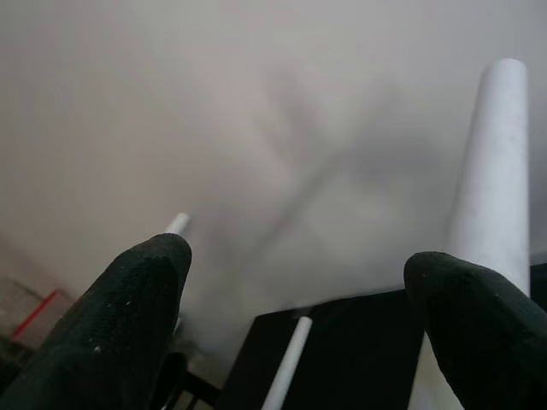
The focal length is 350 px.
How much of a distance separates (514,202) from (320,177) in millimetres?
430

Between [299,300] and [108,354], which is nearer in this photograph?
[108,354]

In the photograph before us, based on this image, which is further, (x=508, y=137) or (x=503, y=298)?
(x=508, y=137)

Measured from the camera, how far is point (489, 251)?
0.116m

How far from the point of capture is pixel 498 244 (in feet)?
0.387

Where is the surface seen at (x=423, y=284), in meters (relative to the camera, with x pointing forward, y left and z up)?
(0.091, -0.038, -0.021)

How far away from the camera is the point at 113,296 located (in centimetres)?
6.5

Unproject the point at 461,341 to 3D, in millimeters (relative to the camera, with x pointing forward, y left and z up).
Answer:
(75, -40, -30)

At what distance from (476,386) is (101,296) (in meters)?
0.076

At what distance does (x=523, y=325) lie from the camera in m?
0.062

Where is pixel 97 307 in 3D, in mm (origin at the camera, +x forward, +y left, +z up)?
(63, 32, -18)

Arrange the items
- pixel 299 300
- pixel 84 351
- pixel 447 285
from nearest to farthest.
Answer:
1. pixel 84 351
2. pixel 447 285
3. pixel 299 300

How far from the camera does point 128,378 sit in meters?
0.063

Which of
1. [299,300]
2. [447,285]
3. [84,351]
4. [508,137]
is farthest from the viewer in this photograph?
[299,300]

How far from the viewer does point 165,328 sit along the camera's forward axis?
7.9cm

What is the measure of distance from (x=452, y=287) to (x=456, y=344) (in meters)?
0.012

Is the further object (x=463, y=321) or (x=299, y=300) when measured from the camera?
(x=299, y=300)

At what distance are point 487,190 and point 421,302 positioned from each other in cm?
6.8

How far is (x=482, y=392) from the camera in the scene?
69 millimetres

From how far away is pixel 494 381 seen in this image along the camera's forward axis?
2.59 inches

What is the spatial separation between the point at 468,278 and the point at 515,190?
0.077 meters

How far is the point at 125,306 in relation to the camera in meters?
0.065
